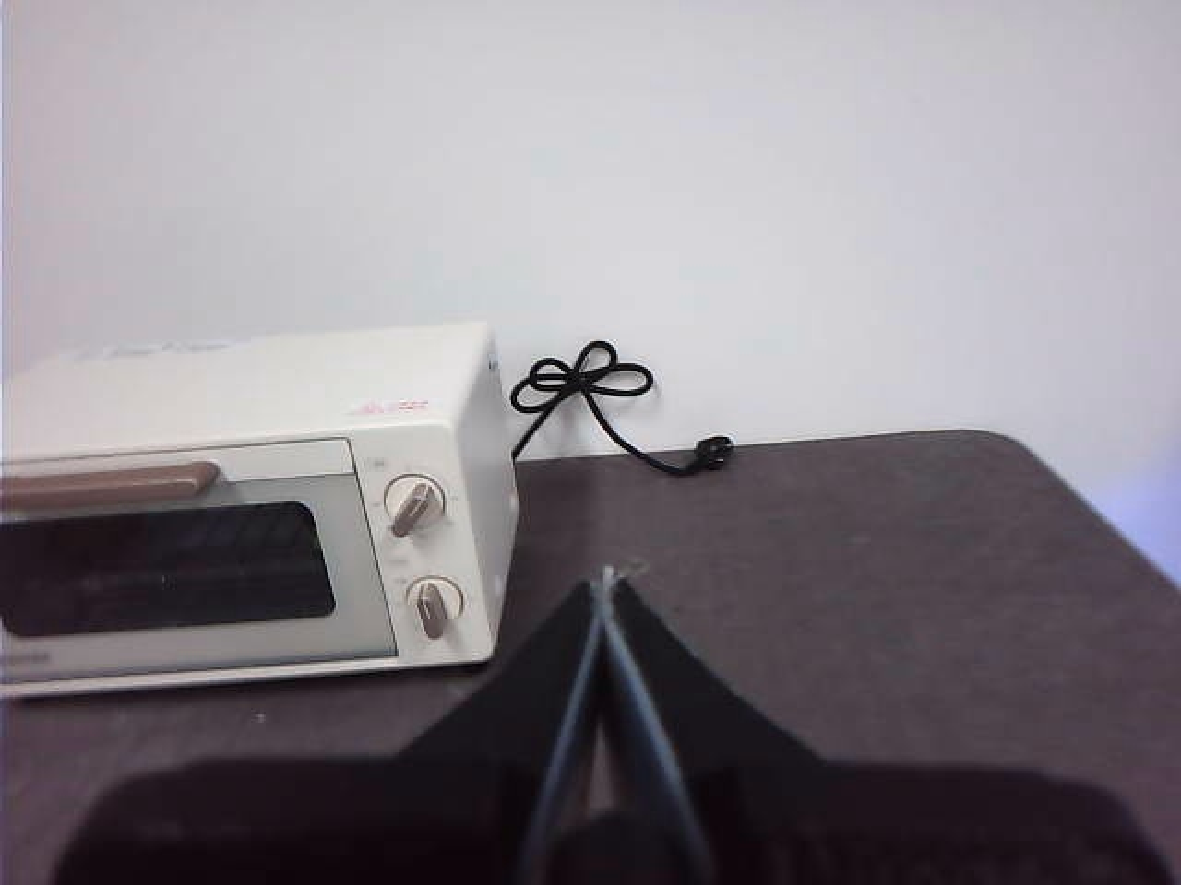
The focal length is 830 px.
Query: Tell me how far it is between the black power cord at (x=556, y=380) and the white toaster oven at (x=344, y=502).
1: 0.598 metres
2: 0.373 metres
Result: 2: 0.373 metres
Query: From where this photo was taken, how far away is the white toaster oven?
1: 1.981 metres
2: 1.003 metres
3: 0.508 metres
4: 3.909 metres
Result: 3: 0.508 metres
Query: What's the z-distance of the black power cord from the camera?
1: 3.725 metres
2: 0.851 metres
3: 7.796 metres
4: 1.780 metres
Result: 2: 0.851 metres
